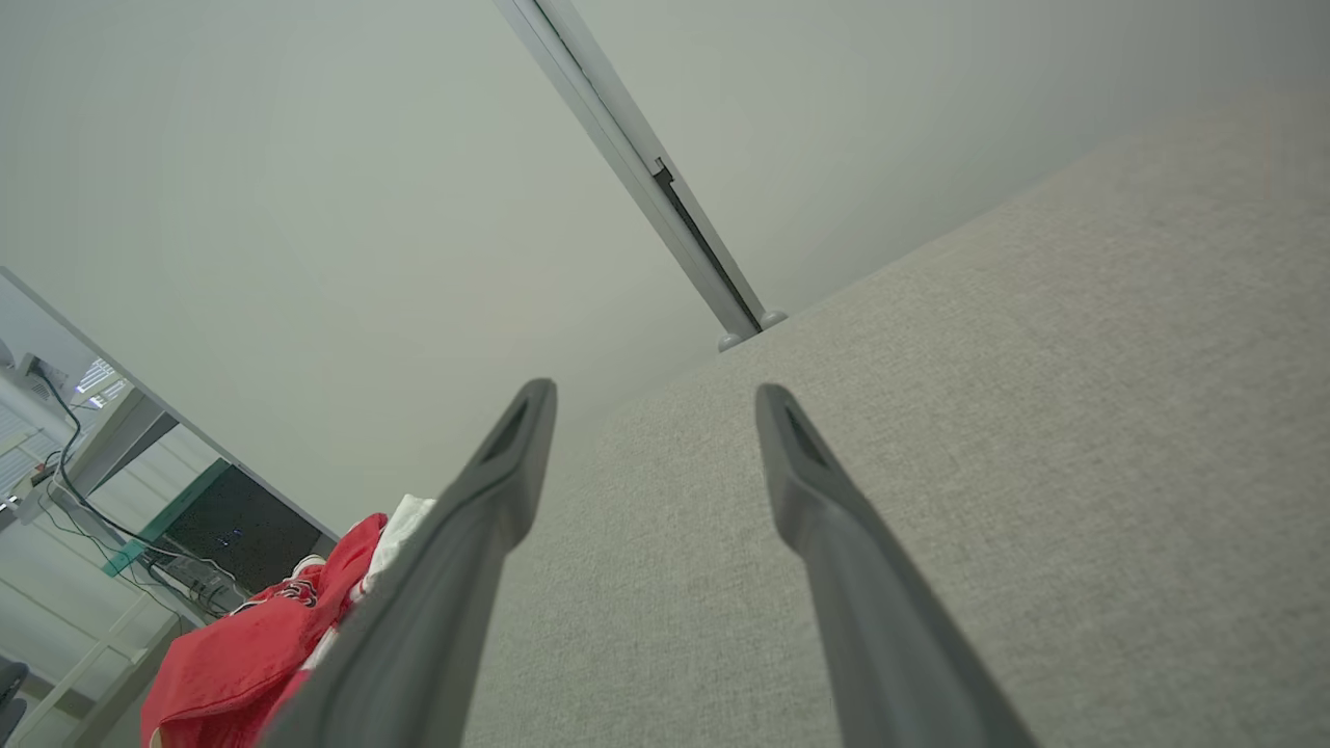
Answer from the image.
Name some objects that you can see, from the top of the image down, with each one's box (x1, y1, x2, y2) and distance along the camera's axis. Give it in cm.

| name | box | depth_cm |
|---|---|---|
| black panel | [165, 466, 321, 592] | 176.1 |
| red cloth | [140, 513, 387, 748] | 37.5 |

